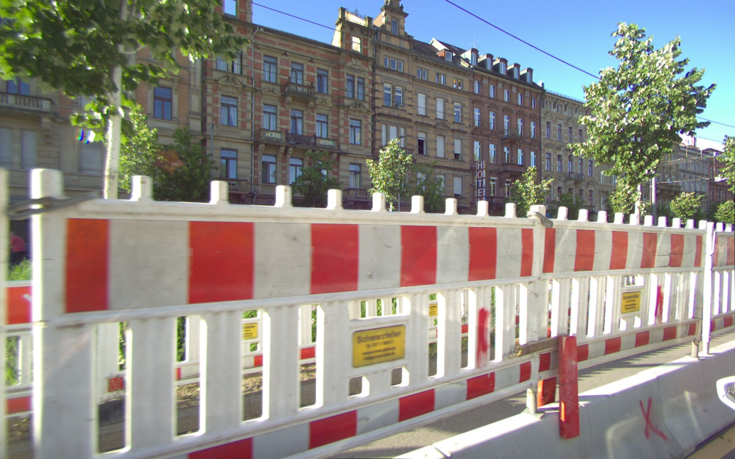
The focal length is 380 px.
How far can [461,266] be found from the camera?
176cm

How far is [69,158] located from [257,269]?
1876cm

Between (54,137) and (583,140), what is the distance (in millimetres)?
27945

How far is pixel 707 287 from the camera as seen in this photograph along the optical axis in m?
3.26

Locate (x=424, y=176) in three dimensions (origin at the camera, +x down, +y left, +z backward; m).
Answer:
(-4.48, -4.56, -31.59)

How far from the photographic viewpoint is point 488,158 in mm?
41964

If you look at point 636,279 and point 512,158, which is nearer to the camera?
point 636,279

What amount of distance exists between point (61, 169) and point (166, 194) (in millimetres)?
7375

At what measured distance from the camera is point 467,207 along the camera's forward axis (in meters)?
40.0

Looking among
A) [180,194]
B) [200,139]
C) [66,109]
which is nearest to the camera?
[66,109]

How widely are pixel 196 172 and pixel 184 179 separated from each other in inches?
36.5

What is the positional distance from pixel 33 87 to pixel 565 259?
4348 millimetres

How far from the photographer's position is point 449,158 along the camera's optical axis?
3879 centimetres

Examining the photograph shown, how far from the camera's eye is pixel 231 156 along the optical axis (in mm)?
28073

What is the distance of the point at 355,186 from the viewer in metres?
31.8

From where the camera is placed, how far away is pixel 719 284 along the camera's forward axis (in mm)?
3495

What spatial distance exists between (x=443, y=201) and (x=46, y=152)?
1047 inches

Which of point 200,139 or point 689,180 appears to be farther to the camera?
point 689,180

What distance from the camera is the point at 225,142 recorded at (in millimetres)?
27623

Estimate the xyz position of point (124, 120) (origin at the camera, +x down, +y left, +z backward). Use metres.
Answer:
(-1.05, 2.40, -3.69)

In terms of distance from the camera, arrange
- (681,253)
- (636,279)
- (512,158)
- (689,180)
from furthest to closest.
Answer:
1. (689,180)
2. (512,158)
3. (681,253)
4. (636,279)

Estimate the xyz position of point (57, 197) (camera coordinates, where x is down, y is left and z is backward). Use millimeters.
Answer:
(-1922, 17790, -21411)

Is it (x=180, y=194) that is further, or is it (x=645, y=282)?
(x=180, y=194)
